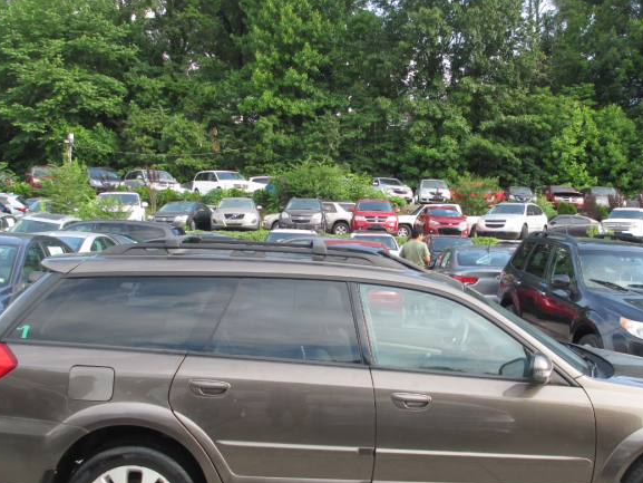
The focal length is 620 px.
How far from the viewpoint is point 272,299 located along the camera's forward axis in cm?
351

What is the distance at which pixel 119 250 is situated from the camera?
397 centimetres

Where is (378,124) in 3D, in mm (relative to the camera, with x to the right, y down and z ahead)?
(3926, -8038, 42447)

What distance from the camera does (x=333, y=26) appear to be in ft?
139

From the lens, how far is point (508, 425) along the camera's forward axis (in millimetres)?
3246

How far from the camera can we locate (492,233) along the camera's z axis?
25559 mm

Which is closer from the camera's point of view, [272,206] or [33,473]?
[33,473]

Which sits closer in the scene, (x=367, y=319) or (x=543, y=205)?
(x=367, y=319)

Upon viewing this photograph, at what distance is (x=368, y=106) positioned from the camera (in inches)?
1640

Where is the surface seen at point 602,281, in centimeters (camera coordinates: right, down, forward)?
(344, 49, 739)

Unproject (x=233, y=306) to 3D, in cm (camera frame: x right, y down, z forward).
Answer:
(-49, 36, 351)

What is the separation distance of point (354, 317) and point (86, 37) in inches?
1773

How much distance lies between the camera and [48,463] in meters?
3.33

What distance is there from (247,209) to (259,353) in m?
22.8

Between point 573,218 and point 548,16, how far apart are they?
3173cm

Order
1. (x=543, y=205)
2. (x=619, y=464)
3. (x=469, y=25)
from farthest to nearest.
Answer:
1. (x=469, y=25)
2. (x=543, y=205)
3. (x=619, y=464)

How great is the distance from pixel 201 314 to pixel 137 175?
3608 centimetres

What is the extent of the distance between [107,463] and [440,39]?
3979 centimetres

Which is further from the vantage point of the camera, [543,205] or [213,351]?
[543,205]

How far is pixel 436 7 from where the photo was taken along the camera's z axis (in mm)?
38978

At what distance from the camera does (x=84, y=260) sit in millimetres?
3775

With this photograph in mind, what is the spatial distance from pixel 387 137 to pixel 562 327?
1405 inches

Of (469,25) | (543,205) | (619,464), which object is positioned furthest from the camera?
(469,25)
